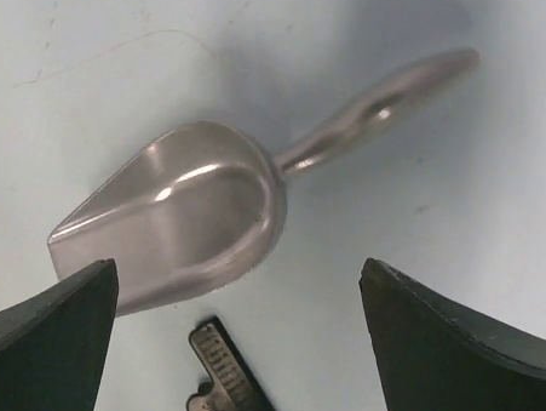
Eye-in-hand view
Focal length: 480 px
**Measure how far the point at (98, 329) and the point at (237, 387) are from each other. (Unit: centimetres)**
16.6

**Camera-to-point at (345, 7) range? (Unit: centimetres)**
22.9

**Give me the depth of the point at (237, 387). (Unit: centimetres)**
27.5

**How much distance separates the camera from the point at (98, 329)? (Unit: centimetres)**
12.8

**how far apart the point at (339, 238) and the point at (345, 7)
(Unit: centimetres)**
11.2

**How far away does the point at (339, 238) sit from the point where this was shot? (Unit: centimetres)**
24.7

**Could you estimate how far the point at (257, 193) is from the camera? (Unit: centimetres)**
24.6

